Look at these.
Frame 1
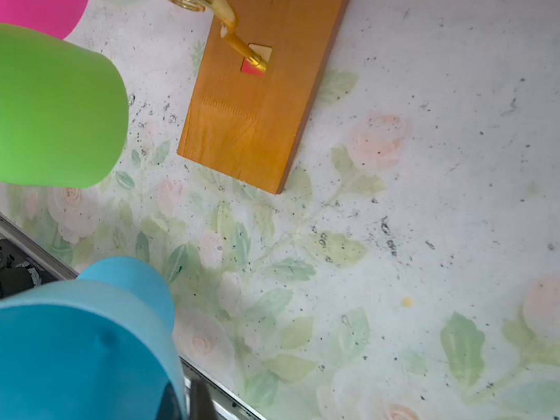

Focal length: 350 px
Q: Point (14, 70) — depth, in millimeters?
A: Approximately 130 millimetres.
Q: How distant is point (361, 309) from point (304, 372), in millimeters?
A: Approximately 82 millimetres.
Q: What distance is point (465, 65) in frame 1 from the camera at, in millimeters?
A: Approximately 308 millimetres.
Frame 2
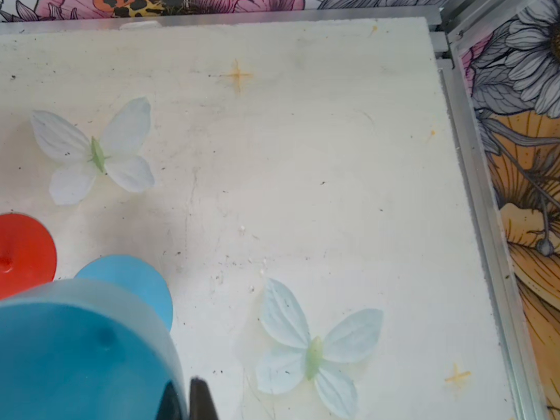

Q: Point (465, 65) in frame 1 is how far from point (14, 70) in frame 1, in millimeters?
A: Approximately 311 millimetres.
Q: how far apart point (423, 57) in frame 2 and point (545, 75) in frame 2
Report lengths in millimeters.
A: Approximately 101 millimetres.
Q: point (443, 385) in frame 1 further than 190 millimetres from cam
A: Yes.
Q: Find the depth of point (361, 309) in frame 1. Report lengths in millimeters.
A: Approximately 341 millimetres.
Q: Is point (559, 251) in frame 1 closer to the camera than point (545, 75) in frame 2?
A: Yes.
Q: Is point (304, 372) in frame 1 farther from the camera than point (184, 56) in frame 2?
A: Yes.
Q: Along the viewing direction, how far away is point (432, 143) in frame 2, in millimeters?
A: Approximately 377 millimetres.
